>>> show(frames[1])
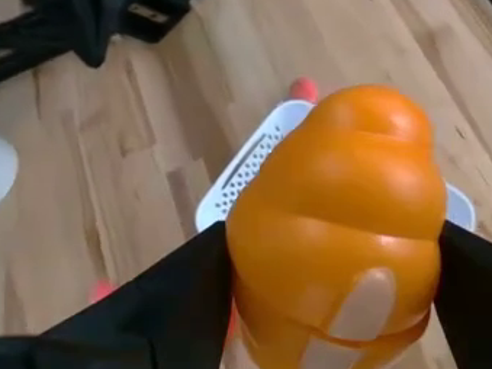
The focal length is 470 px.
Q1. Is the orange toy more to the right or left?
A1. right

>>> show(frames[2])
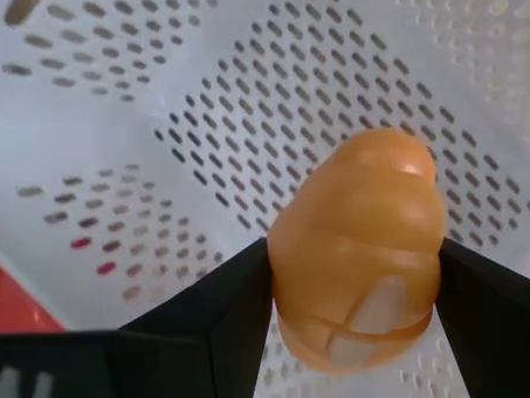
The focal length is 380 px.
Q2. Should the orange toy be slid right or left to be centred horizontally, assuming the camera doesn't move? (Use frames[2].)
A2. left

